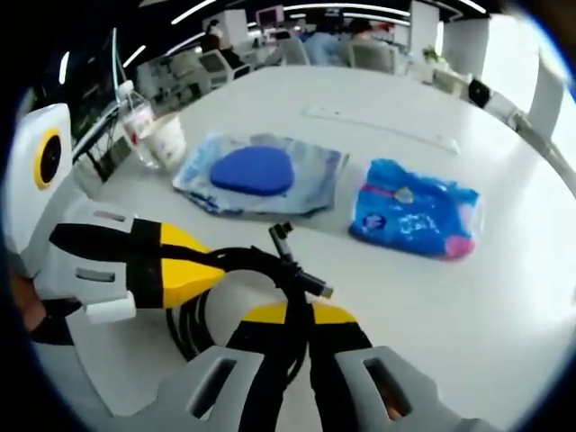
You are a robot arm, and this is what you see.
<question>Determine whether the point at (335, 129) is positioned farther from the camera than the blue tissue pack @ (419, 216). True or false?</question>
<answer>true</answer>
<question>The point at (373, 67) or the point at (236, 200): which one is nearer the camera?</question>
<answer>point at (236, 200)</answer>
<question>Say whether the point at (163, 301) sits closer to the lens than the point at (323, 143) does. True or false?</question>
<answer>true</answer>
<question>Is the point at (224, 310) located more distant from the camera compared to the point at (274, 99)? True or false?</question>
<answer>false</answer>
